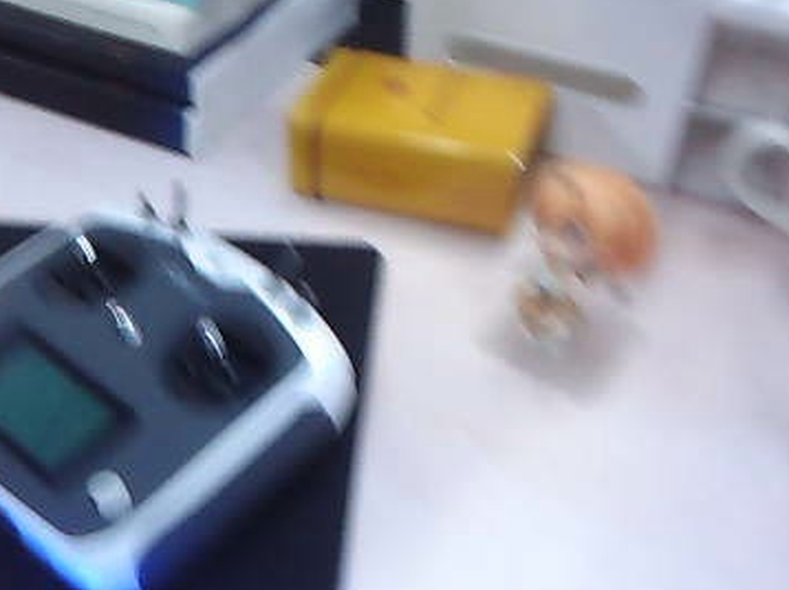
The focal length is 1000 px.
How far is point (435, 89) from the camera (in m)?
0.566
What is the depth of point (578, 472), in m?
0.448
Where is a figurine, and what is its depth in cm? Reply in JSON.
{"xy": [596, 221], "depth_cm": 44.0}
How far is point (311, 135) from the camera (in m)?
0.555
